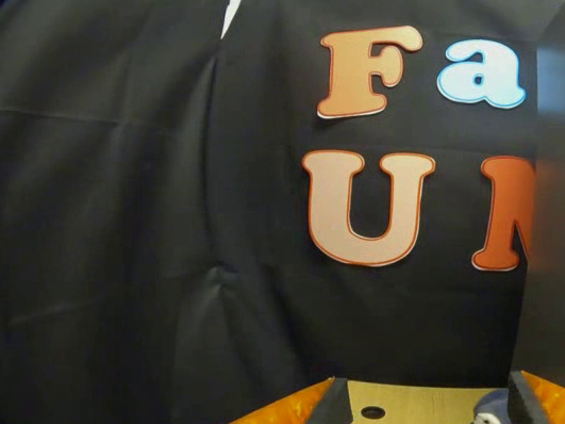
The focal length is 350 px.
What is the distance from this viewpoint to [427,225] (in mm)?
747

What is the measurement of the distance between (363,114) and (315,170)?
0.204m

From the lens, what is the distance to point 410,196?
763mm

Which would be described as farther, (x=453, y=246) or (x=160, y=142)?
(x=160, y=142)

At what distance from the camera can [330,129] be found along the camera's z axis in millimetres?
864

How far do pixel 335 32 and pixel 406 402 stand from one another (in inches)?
45.67

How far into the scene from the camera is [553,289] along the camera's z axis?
39.9cm

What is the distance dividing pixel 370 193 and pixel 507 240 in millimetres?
355

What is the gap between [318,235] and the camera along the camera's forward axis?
0.864 meters

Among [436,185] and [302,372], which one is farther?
[302,372]

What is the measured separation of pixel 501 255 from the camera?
652 millimetres

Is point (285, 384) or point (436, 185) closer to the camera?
point (436, 185)

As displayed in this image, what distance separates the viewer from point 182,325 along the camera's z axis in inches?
32.68

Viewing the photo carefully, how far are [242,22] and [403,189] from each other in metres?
0.801

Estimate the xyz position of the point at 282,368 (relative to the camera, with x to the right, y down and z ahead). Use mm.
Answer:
(-38, 515, 931)

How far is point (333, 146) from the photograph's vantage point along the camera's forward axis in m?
0.859

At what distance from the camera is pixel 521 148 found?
0.651 meters

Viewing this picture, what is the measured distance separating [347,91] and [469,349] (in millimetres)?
844

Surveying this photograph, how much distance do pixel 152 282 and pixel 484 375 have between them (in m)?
0.898

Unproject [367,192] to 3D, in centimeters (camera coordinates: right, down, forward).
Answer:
(20.7, -5.5, 81.2)

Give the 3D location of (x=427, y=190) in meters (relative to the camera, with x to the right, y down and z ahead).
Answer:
(0.338, -0.061, 0.747)
